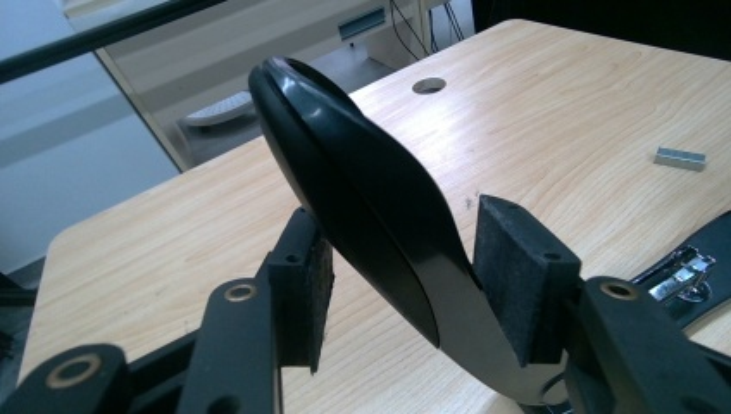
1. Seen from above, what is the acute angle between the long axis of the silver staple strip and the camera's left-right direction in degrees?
35
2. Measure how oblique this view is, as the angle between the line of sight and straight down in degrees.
48
